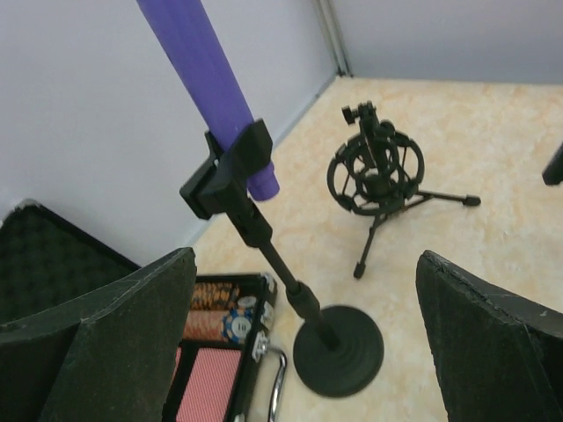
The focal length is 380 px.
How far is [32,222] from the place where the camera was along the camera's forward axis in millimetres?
500

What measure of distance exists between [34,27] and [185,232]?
1.226 ft

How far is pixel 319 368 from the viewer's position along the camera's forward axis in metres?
0.431

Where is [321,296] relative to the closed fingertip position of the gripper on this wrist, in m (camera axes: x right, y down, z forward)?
(0.047, 0.096, 0.362)

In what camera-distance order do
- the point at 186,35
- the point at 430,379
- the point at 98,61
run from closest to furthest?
the point at 186,35 < the point at 430,379 < the point at 98,61

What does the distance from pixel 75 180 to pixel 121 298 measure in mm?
527

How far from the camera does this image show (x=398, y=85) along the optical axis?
2.486 feet

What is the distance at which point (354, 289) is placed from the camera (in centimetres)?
49.8

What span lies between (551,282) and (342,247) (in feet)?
0.849

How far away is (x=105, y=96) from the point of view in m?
0.556

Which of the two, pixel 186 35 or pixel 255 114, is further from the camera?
pixel 255 114

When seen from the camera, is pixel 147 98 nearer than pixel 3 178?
No

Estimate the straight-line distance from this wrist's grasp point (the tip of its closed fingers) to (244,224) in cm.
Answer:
13.0

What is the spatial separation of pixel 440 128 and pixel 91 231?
0.583 m

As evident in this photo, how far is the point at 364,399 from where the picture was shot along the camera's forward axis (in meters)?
0.406

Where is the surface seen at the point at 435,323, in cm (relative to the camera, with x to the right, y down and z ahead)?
(5.1, 3.7, 12.3)

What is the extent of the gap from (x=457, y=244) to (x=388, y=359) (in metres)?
0.174

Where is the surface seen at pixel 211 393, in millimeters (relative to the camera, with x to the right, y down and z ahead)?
(-83, 218, 456)

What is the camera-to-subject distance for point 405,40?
0.775 metres

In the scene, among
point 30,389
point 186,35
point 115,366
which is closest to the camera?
point 30,389

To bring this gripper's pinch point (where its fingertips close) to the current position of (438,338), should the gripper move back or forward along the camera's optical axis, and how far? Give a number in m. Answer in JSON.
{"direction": "back", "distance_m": 0.029}

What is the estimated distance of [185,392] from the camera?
1.545ft

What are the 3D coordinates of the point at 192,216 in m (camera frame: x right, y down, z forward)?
(-0.164, 0.011, 0.715)

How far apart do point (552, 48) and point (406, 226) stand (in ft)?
1.394

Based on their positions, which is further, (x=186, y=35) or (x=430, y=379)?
(x=430, y=379)

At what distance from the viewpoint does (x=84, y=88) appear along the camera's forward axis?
53.5cm

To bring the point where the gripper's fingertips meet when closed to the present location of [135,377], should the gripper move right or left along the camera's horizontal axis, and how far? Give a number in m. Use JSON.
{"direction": "left", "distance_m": 0.046}
